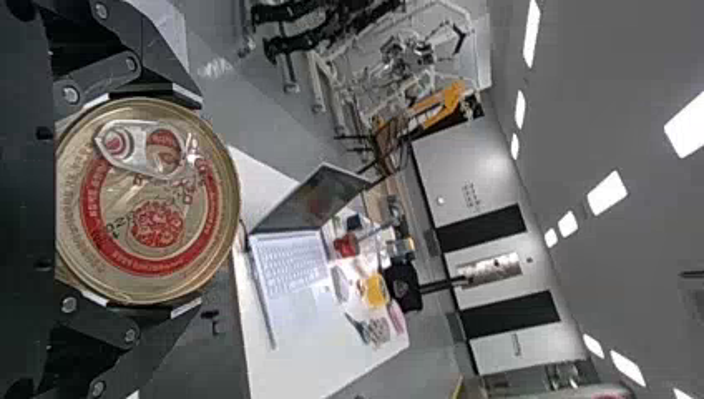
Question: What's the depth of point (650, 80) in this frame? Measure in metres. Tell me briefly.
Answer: 2.82 m or so.

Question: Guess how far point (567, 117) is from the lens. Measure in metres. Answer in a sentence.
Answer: Point (567, 117) sits about 4.59 m away.

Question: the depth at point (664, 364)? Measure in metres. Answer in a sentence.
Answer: I'd say 4.01 m.

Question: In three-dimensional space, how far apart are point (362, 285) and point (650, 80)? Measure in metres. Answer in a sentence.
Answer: It comes to 3.00 m.

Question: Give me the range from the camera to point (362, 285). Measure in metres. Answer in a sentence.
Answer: It's roughly 1.34 m from the lens.

